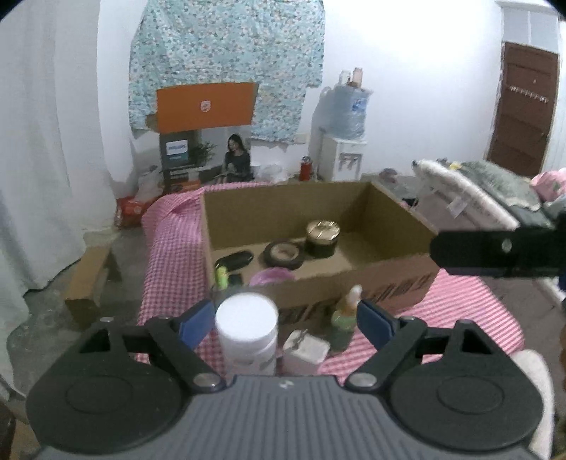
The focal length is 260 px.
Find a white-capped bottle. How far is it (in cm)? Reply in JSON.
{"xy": [246, 334], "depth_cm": 20.3}
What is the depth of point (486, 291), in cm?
39.5
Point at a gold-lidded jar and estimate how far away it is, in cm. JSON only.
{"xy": [322, 238], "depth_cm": 43.8}
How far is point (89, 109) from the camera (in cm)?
94.6
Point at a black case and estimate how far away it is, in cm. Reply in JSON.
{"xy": [234, 259], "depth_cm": 42.7}
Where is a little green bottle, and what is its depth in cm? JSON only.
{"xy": [345, 318], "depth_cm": 27.7}
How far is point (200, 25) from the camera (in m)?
1.283
